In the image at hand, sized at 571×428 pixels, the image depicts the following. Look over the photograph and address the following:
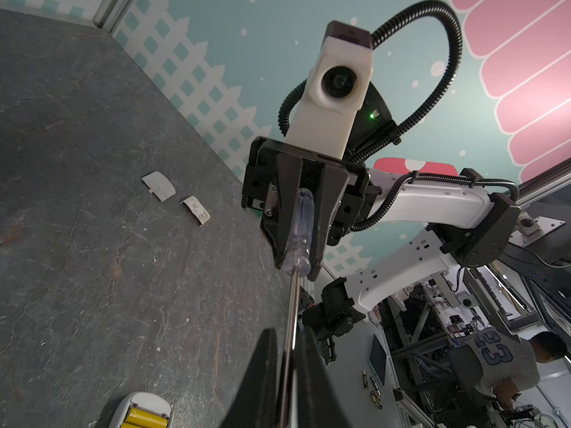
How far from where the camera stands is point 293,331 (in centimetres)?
9.7

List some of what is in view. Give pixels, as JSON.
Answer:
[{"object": "clear-handled screwdriver", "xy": [299, 225]}]

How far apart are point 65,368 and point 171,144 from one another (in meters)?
0.408

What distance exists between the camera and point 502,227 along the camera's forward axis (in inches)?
13.69

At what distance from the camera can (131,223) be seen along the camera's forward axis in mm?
351

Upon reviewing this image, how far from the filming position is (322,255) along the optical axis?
0.429 feet

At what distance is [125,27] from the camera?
1.899 ft

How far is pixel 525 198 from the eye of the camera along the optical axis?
2.200 feet

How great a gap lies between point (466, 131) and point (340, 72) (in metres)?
0.665

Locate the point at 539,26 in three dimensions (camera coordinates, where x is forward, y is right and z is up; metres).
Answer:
(0.514, 0.558, 0.384)

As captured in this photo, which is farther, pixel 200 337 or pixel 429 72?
pixel 429 72

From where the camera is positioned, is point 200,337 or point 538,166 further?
point 538,166

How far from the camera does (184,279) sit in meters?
0.376

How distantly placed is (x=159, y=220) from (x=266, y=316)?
265 millimetres

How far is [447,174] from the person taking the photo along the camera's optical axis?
2.244 ft

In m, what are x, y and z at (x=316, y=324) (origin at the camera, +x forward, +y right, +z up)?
(0.527, 0.068, -0.224)

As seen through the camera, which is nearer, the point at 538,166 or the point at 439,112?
the point at 439,112

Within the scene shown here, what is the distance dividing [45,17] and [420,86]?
0.787m
